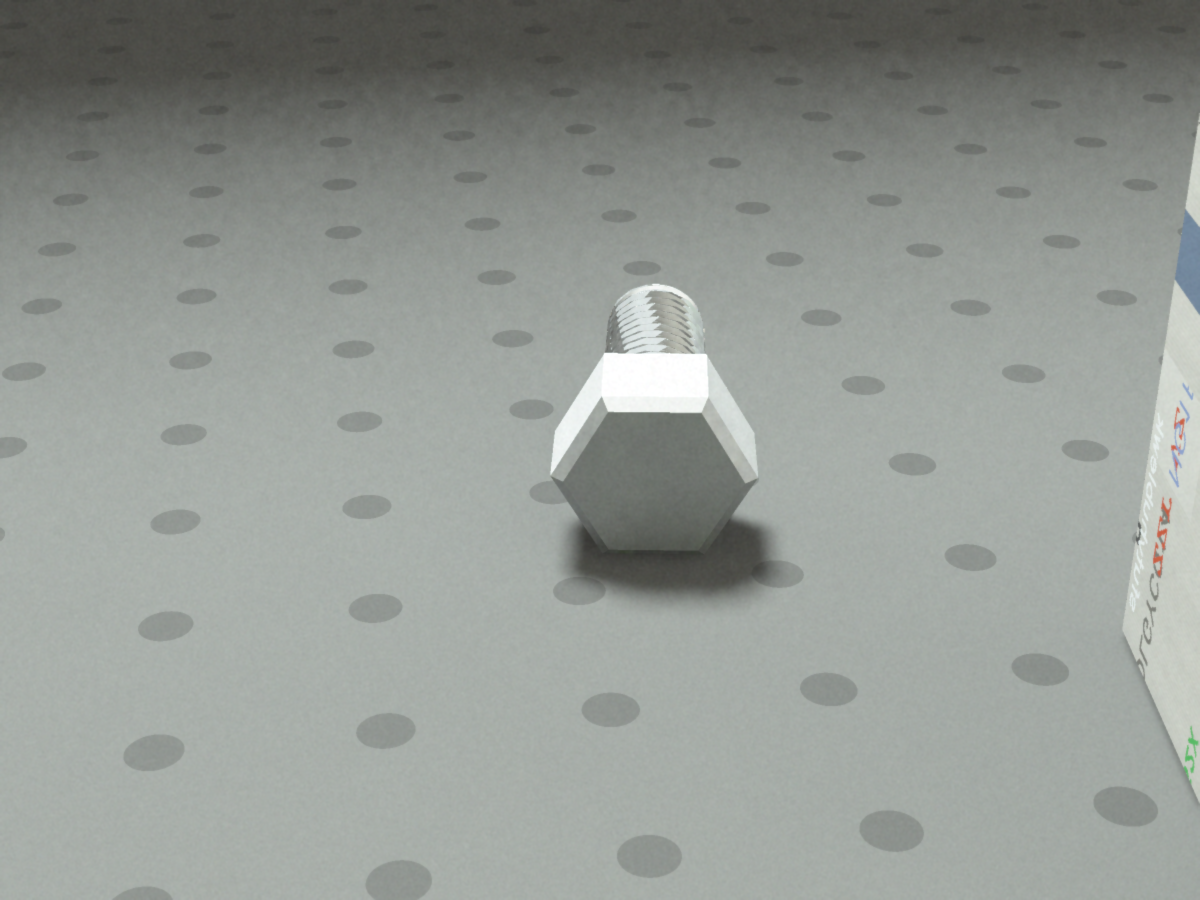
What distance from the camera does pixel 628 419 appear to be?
25.5cm

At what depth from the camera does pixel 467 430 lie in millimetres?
301

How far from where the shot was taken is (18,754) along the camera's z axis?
22.7 centimetres

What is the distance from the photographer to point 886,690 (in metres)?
0.24

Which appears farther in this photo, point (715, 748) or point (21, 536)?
point (21, 536)

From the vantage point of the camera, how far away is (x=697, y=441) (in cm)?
25.7

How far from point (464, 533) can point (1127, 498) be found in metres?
0.10

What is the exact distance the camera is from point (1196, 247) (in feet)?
0.71

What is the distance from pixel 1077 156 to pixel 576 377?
0.15 meters

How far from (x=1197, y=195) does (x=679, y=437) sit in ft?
0.25

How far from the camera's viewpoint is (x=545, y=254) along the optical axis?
1.200 feet

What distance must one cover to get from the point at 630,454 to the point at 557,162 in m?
0.17

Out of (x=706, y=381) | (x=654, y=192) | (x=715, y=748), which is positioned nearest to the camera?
(x=715, y=748)

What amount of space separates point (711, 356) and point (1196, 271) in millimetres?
119

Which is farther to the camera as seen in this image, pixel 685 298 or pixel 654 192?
pixel 654 192

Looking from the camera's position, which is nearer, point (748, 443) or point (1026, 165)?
point (748, 443)

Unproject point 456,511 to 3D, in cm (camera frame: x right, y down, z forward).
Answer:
(-2.1, 0.9, 27.8)

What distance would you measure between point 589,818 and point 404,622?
4.8 centimetres

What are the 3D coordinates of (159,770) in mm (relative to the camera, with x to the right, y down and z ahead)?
(-52, 38, 224)

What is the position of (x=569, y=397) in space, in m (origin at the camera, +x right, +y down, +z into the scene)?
(-0.005, -0.009, 0.311)

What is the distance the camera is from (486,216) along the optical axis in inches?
15.12

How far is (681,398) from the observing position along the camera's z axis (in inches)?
10.05

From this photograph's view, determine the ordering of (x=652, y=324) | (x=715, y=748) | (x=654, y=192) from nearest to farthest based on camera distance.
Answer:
(x=715, y=748)
(x=652, y=324)
(x=654, y=192)
